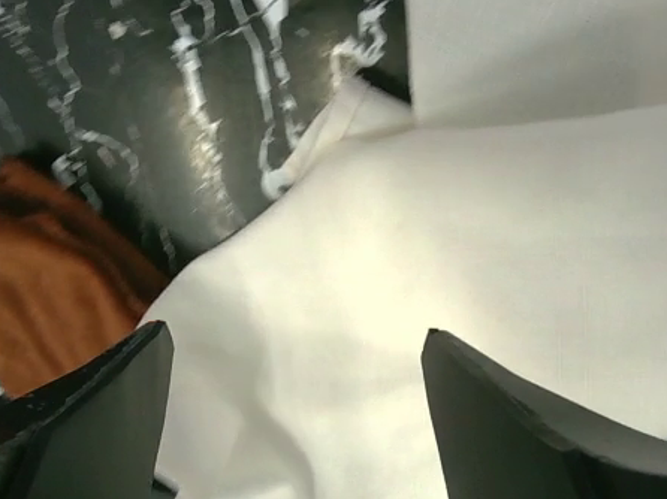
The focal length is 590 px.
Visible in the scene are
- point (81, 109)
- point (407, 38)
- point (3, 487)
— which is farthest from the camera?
point (81, 109)

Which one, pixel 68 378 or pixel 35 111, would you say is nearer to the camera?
pixel 68 378

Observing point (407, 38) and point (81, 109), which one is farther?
point (81, 109)

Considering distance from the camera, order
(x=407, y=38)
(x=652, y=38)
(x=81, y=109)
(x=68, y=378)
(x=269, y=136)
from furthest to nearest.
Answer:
(x=81, y=109), (x=269, y=136), (x=407, y=38), (x=652, y=38), (x=68, y=378)

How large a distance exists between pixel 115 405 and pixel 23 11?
25.3cm

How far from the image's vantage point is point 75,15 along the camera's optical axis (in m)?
0.27

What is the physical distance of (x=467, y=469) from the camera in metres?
0.11

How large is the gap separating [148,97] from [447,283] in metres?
0.16

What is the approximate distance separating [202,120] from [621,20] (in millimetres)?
169

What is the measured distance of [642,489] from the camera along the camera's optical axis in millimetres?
54

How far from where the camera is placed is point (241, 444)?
0.30 m

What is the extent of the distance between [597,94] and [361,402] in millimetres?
157

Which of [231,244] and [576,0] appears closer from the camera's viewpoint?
[576,0]

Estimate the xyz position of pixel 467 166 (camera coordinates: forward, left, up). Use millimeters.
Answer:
(215, -48, 30)

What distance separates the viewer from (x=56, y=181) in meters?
0.32

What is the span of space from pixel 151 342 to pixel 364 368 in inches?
5.77

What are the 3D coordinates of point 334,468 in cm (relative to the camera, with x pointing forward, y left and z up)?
(28.8, 0.0, -10.9)

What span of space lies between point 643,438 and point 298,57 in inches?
7.66

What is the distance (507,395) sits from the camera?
99mm

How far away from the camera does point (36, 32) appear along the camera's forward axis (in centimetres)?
28.0

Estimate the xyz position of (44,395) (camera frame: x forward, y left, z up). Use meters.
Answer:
(0.094, 0.048, -0.024)

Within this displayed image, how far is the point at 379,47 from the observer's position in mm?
224

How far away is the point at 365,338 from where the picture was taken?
0.25 metres
